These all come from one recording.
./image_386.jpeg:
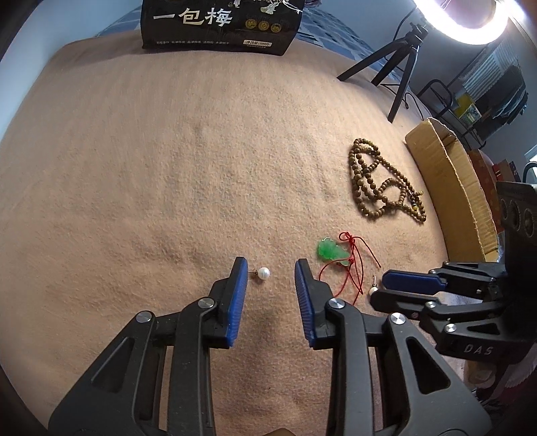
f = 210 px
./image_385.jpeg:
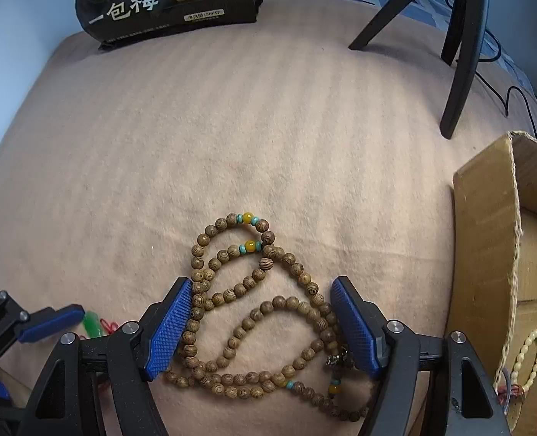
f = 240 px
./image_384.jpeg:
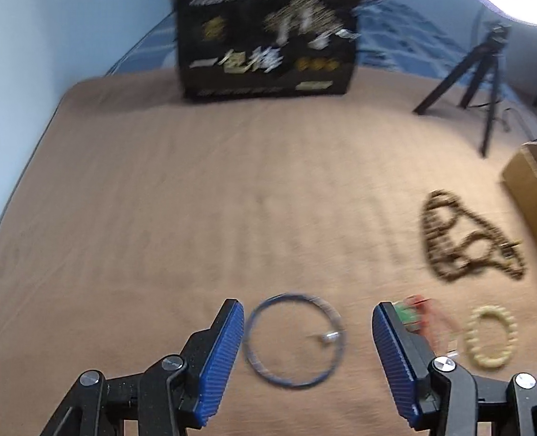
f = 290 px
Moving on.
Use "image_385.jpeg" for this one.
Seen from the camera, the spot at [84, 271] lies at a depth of 13 cm.
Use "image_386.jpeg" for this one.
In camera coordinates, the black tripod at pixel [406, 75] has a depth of 24 cm.
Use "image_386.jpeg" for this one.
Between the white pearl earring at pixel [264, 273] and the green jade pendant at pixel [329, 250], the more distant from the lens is the green jade pendant.
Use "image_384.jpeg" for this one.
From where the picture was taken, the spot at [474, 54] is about 28 cm away.
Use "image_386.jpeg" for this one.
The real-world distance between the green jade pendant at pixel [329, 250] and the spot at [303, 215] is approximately 4 cm.
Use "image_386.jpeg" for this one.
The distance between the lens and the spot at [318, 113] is 23 cm.
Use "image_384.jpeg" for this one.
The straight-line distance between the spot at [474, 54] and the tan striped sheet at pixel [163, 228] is 44 cm.
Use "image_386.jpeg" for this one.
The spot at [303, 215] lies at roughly 17 cm from the camera.
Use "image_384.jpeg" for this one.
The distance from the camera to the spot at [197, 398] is 7 cm.
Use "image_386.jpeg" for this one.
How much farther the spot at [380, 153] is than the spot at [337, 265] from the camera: 6 cm.
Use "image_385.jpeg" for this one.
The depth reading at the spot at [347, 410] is 9 cm.
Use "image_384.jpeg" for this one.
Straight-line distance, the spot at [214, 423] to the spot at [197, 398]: 13 cm.
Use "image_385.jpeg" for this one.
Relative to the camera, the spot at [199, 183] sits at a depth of 14 cm.
